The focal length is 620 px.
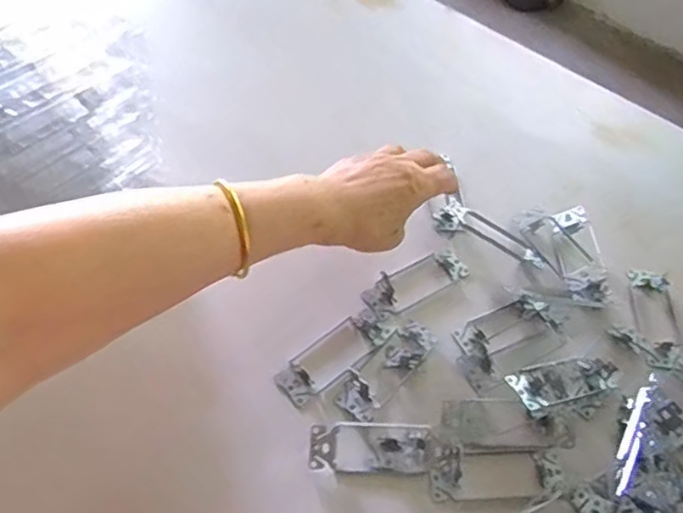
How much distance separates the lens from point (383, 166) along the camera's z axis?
482mm

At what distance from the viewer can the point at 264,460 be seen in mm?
465

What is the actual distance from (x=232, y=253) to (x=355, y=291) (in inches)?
7.53

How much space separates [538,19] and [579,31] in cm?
16.4

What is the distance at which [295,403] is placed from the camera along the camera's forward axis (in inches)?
19.37

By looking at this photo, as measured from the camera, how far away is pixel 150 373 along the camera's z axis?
482mm

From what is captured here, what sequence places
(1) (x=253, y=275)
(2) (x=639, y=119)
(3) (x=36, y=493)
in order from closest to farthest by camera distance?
(3) (x=36, y=493), (1) (x=253, y=275), (2) (x=639, y=119)

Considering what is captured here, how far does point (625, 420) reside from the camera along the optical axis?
1.668ft

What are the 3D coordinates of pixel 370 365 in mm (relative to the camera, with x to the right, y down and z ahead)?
(24, 91, 519)

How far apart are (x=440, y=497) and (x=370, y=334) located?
0.141 meters

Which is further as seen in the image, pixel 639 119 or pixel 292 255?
pixel 639 119

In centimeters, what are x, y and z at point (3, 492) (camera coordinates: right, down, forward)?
(-23.2, 16.2, 42.3)

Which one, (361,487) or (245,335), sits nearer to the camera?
(361,487)

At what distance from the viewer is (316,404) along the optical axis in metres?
0.492

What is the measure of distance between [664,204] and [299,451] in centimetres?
51.0

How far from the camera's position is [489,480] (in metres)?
0.473

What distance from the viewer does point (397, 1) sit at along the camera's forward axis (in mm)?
833

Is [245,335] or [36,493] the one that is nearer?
[36,493]

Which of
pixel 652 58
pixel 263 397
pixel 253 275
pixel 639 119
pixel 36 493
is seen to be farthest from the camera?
pixel 652 58

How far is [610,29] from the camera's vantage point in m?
2.344

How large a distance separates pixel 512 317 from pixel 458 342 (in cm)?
5.7

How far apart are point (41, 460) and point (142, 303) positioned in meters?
0.164

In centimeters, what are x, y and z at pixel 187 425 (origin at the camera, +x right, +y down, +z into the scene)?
(-11.7, 12.9, 47.4)
